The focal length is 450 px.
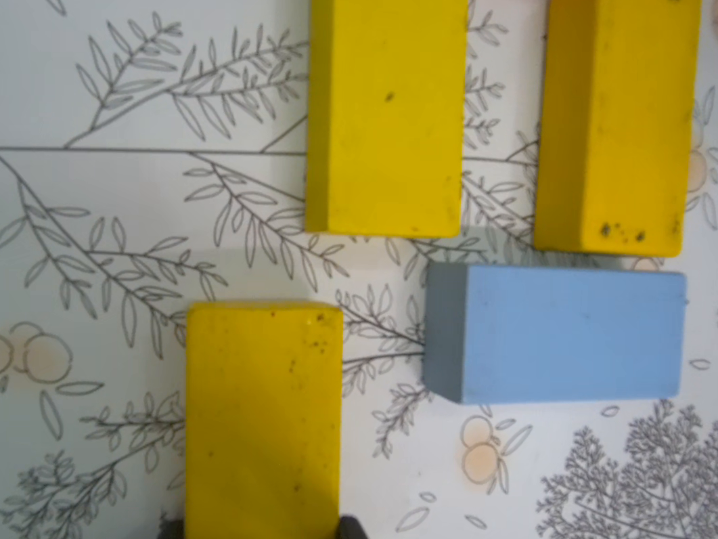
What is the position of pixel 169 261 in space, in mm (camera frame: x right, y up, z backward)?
(-39, 2, -89)

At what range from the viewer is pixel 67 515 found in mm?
81

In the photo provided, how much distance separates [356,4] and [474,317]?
0.208 feet

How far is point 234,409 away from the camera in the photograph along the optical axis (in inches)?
3.14

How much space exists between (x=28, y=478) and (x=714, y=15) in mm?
205

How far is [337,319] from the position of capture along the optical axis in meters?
0.087

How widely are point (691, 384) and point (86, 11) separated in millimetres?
179

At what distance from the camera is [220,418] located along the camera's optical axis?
7.9 cm

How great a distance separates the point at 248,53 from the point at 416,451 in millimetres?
94

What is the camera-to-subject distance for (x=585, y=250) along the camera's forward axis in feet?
0.386

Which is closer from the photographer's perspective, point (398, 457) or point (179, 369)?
point (179, 369)

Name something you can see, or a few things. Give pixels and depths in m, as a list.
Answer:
- long yellow block (265, 415): 0.082 m
- light blue block (556, 337): 0.114 m

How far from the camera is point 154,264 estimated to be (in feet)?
0.288

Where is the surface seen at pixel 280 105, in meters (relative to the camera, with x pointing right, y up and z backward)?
(-0.018, 0.033, -0.099)

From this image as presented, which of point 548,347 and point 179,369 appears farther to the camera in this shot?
point 548,347

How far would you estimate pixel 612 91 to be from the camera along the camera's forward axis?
0.118 meters

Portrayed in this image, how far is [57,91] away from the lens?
0.079 meters

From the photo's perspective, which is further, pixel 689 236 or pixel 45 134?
pixel 689 236
